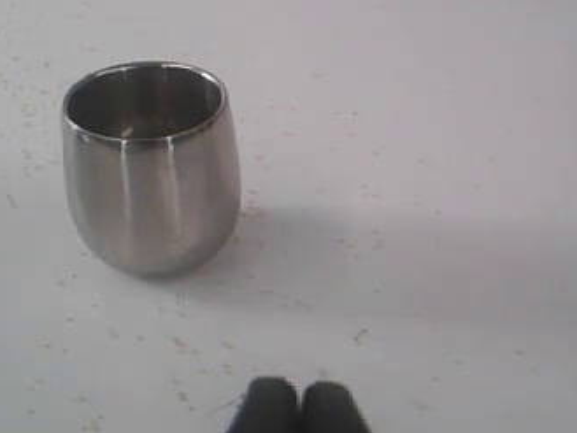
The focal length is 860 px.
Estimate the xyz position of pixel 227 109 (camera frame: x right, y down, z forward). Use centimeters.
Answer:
(-2.6, -4.6, 37.1)

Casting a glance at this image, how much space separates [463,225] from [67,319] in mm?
191

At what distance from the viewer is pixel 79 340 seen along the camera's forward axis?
1.192 feet

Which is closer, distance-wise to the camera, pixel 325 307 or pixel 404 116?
pixel 325 307

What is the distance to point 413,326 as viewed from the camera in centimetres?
36.6

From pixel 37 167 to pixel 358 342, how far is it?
0.692 ft

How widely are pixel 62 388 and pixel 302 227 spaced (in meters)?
0.139

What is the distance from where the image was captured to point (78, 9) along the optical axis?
2.063 ft

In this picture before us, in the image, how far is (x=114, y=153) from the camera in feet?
1.140

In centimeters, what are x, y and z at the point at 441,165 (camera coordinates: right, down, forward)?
(8.2, -2.7, 46.2)

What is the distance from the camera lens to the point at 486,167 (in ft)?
1.508

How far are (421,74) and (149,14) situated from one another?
0.207 metres

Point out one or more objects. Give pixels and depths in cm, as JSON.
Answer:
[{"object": "steel cup", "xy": [148, 169], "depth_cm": 35.1}]

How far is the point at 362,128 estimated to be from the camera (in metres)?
0.494

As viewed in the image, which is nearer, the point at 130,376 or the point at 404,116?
the point at 130,376

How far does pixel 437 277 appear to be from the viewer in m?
0.391

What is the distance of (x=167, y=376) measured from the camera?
346 millimetres

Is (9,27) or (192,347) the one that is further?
(9,27)
